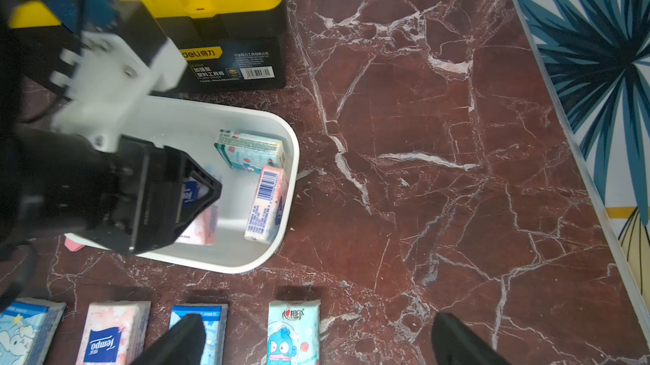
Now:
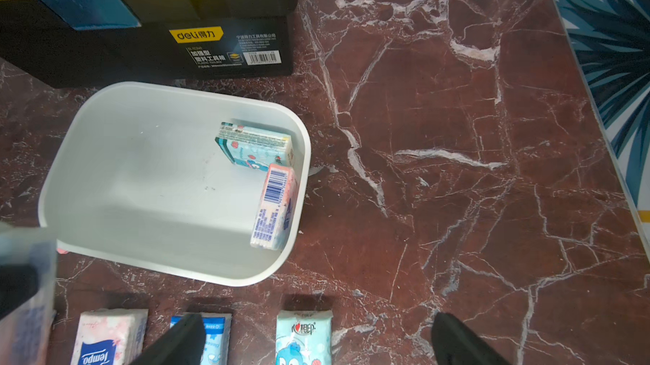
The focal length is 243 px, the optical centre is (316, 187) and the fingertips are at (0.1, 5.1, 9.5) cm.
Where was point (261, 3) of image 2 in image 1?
[254, 27]
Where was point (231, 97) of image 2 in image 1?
[228, 108]
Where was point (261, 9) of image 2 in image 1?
[255, 32]
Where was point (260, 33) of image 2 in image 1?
[255, 52]
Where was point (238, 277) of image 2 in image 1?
[233, 265]
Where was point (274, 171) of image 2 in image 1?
[266, 172]
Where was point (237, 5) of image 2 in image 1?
[234, 28]
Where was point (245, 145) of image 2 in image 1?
[240, 149]
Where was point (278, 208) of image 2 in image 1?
[270, 205]
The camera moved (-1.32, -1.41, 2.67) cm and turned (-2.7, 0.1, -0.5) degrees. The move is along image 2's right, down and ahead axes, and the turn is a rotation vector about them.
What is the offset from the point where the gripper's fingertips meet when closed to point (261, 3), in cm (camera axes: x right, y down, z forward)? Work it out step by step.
Same point in image 1: (254, 27)
Lens distortion: small
Corrected for the turn = (254, 27) rotated by (2.7, -0.1, 0.5) degrees = (253, 9)
Shift in x = 253 - 261 = -8 px, too small to triangulate
Depth by eye ≈ 21.2 cm
Right of the camera ≈ -4.9 cm
Down from the camera ≈ -15.0 cm
Offset = (right, down, depth) - fingertips = (-4.9, -15.0, 21.2) - (0.1, 5.1, 9.5) = (-5.0, -20.1, 11.7) cm
Is that point where the fingertips would close? no
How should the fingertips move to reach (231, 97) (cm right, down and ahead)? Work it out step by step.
Same point in image 1: (228, 108)
Lens distortion: small
Corrected for the turn = (228, 108) rotated by (2.7, -0.1, 0.5) degrees = (227, 94)
Shift in x = 227 - 231 = -4 px, too small to triangulate
Depth by eye ≈ 24.6 cm
Right of the camera ≈ -8.7 cm
Down from the camera ≈ -8.5 cm
Offset = (right, down, depth) - fingertips = (-8.7, -8.5, 24.6) - (0.1, 5.1, 9.5) = (-8.8, -13.6, 15.1) cm
Is that point where the fingertips would close? no
